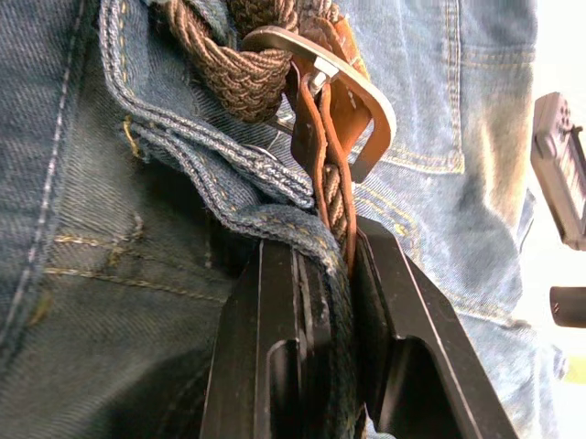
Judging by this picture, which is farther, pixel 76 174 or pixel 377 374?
pixel 76 174

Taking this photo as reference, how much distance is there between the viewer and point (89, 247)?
0.266ft

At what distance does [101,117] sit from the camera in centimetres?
8.5

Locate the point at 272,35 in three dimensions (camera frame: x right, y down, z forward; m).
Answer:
(-0.005, -0.039, 0.078)

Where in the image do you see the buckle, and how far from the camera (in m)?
(382, 107), 0.084 m

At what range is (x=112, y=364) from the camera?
81 millimetres

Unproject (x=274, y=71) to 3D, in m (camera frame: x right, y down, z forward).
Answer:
(-0.005, -0.032, 0.081)

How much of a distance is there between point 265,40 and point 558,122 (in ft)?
1.638

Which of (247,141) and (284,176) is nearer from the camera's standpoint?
(284,176)

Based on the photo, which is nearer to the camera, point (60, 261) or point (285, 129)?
point (60, 261)

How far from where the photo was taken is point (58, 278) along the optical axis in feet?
0.252

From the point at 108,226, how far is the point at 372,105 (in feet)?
0.221

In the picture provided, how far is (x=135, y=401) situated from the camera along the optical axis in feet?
0.267

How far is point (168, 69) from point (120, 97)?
0.064 ft

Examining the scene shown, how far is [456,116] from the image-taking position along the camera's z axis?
221 millimetres

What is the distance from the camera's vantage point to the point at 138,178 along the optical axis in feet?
0.293

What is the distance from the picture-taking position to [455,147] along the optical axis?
22.1 centimetres

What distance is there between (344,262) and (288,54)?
47 millimetres
